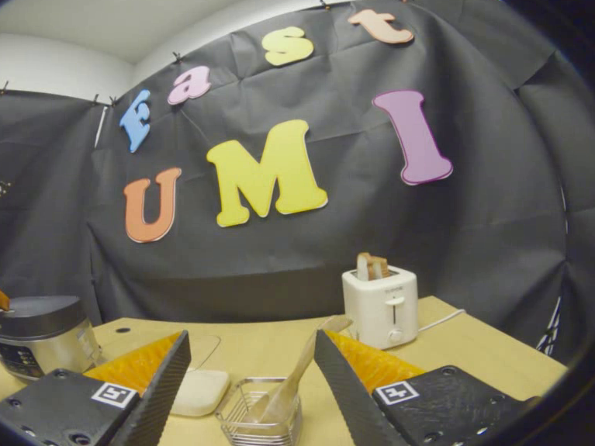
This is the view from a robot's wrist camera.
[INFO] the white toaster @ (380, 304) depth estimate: 42.9 cm
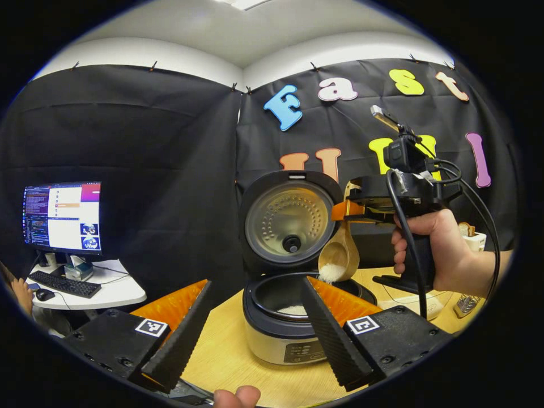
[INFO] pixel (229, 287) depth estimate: 94.1 cm
